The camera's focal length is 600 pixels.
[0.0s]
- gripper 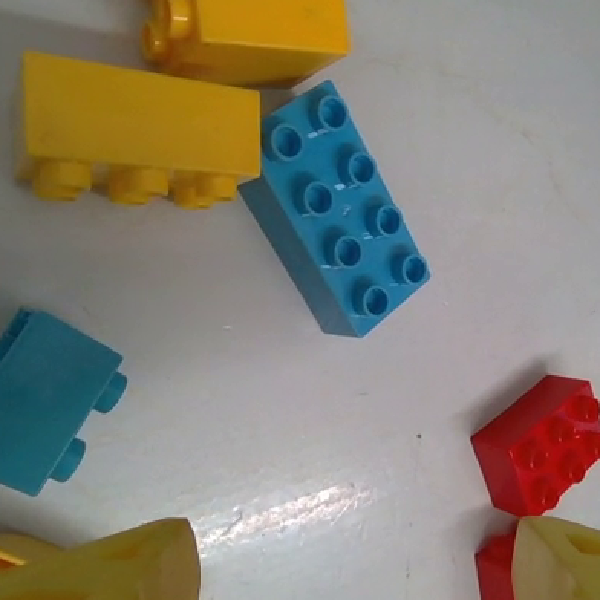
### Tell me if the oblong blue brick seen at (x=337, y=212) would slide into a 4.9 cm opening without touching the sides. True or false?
True.

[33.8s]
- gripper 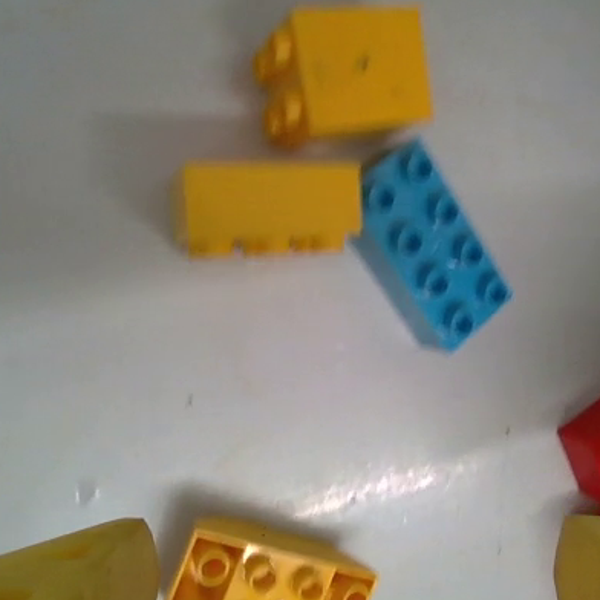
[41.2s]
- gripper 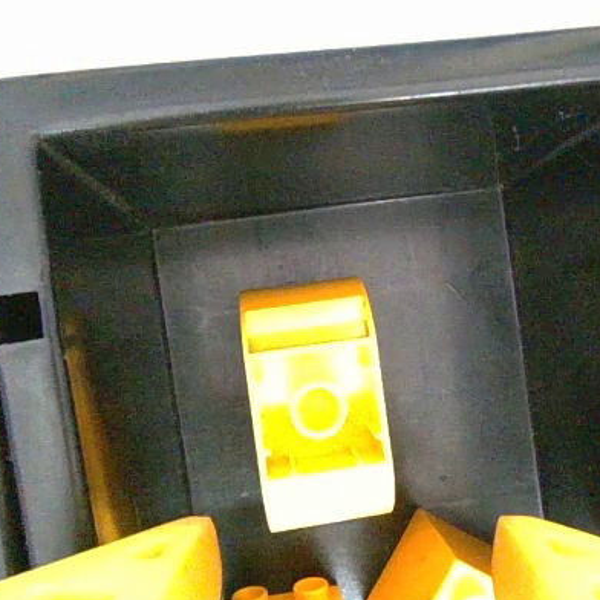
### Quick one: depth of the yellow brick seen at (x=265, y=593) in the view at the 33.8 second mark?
Estimated at 17.5 cm.

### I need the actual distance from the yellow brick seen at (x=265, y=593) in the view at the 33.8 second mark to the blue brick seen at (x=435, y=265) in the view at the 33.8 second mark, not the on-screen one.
approx 11.1 cm

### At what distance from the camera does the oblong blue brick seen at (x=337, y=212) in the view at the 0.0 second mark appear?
Maybe 16.2 cm.

